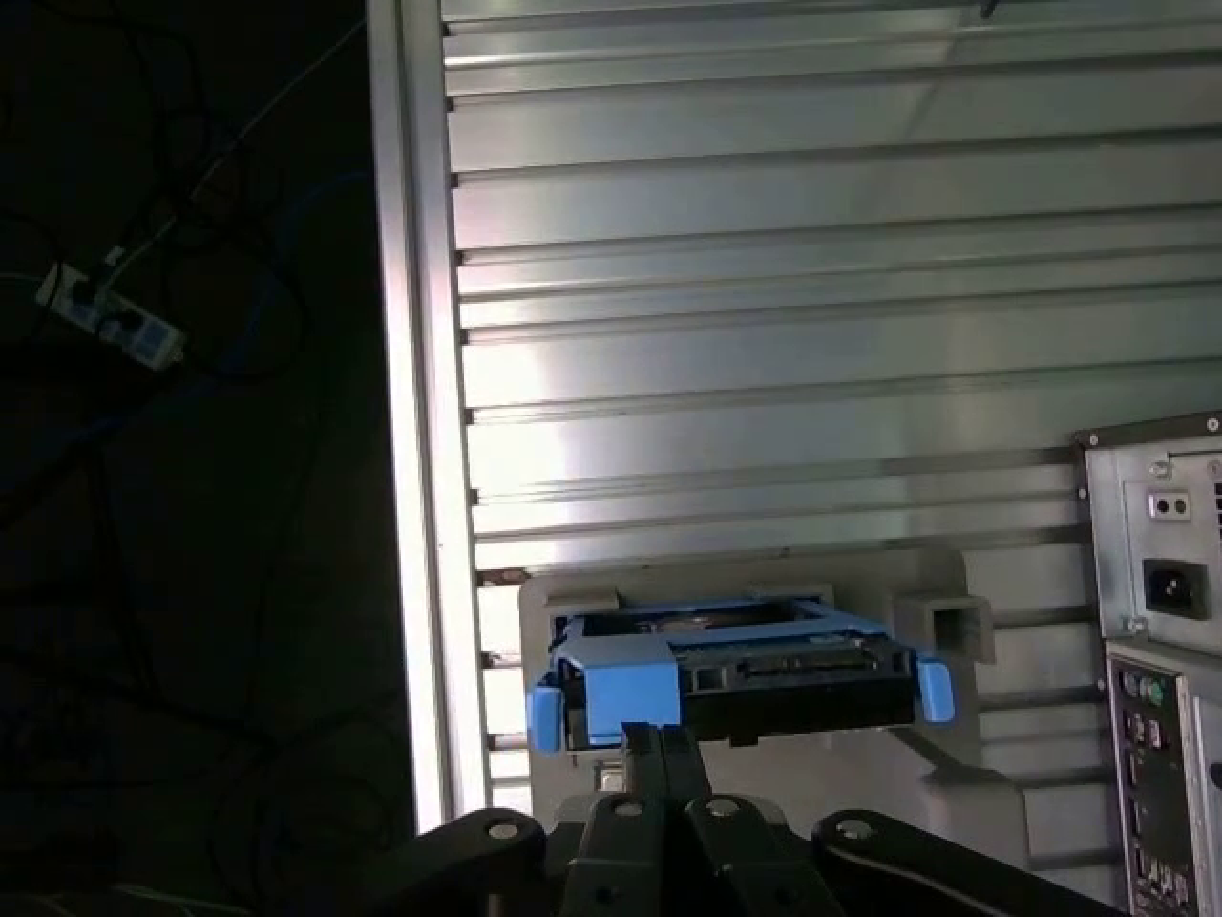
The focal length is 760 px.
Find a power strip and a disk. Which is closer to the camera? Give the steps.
Power strip: at (105, 316), depth ≈ 118.4 cm
Disk: at (743, 675), depth ≈ 21.5 cm
Depths: 21.5 < 118.4
Closer: disk
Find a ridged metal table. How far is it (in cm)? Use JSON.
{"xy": [764, 287], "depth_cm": 37.8}
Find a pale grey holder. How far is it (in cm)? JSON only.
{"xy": [946, 629], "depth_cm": 34.5}
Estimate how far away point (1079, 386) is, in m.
0.378
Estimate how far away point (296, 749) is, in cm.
118.0
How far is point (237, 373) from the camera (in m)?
1.200
